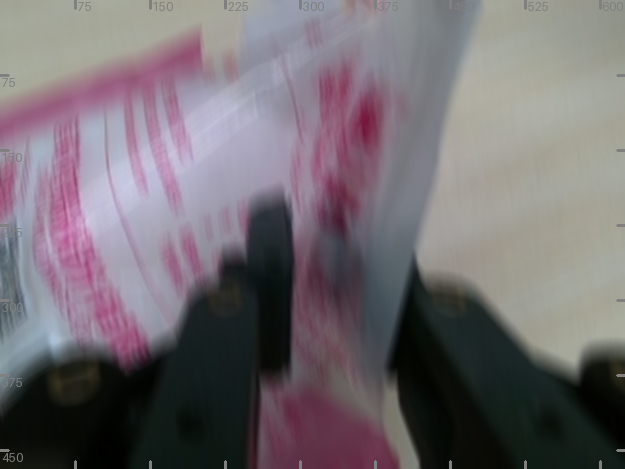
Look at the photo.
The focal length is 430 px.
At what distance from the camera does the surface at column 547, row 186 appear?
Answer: 6.0 inches
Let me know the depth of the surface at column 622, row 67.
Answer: 7.2 inches
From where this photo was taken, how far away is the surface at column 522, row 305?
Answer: 5.2 inches
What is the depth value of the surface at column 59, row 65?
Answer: 6.5 inches
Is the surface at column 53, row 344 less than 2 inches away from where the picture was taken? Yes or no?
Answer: No
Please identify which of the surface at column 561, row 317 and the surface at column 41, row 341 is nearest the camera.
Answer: The surface at column 41, row 341
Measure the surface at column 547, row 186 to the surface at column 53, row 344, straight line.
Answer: 6.1 inches
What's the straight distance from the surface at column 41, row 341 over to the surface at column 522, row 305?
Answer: 5.0 inches
